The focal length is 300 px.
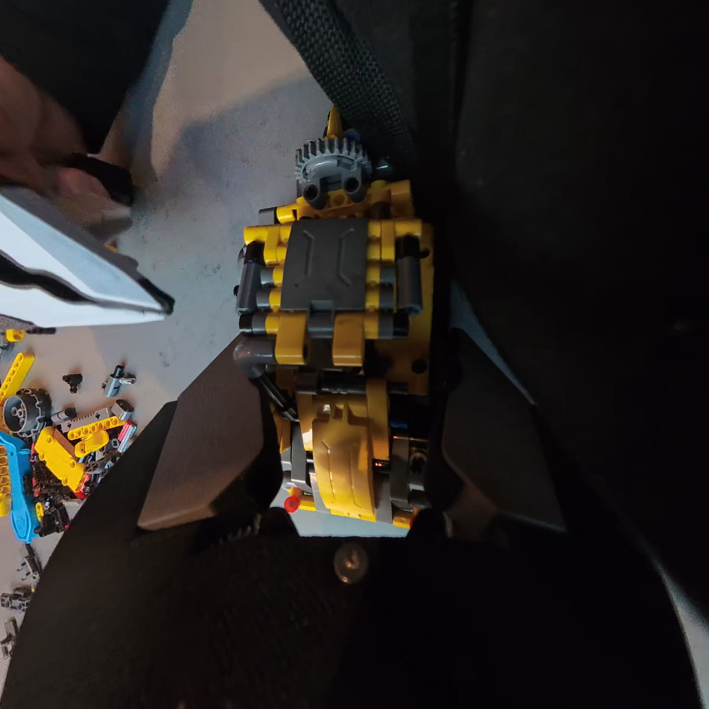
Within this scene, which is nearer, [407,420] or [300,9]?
[300,9]

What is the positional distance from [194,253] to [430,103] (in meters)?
0.19

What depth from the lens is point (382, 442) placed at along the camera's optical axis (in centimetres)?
10.3

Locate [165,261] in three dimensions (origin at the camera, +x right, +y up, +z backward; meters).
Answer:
(-0.137, 0.068, -0.216)

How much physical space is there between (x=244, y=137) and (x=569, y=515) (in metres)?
0.25

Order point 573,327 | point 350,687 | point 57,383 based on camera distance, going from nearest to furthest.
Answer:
point 350,687 < point 573,327 < point 57,383

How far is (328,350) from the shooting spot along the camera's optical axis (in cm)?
9.3

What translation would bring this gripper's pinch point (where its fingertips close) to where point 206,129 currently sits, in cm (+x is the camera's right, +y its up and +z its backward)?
(-10.1, 14.0, -5.2)

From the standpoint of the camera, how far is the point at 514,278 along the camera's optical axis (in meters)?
0.07

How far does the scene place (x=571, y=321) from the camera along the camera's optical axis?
0.199ft

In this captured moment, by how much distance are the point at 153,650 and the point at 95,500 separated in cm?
3.6

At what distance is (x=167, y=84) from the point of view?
21.5 centimetres

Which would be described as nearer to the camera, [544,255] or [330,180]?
[544,255]

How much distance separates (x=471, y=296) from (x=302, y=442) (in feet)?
0.28

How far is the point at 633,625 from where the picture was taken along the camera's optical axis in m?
0.05

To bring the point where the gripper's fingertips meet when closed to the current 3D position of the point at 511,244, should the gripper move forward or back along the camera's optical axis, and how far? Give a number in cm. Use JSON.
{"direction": "back", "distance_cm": 8.3}

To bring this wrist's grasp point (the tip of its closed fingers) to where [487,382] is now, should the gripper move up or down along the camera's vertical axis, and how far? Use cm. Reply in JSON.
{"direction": "down", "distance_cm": 2.4}

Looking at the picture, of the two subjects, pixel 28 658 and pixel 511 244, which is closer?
pixel 28 658

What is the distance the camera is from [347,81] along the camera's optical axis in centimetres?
8.3

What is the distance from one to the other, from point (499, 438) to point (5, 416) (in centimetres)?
36.5

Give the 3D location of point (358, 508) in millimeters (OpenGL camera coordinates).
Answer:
(2, -57, -110)

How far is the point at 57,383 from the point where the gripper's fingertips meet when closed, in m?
0.27

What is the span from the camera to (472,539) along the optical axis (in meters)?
0.07

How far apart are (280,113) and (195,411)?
0.651ft

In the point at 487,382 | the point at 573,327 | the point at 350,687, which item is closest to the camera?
the point at 350,687

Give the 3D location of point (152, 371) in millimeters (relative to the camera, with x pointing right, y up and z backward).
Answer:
(-149, -12, -219)

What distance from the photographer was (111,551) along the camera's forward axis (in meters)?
0.06
